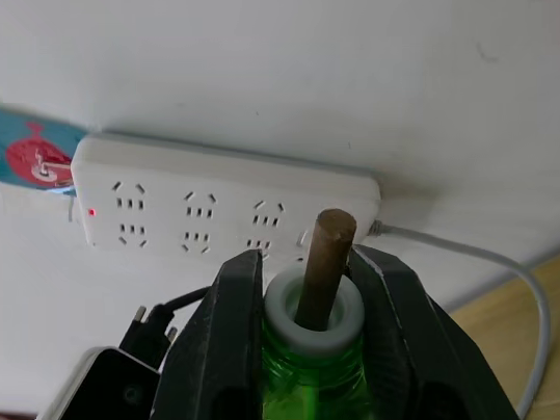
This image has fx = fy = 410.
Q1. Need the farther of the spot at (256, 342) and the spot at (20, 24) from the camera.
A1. spot at (20, 24)

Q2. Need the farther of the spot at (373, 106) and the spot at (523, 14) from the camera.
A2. spot at (373, 106)

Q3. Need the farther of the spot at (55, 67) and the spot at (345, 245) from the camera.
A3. spot at (55, 67)

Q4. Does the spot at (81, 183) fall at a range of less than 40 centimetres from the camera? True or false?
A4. True.

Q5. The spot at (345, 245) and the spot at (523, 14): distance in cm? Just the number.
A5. 18

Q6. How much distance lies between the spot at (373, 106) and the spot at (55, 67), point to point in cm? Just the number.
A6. 18

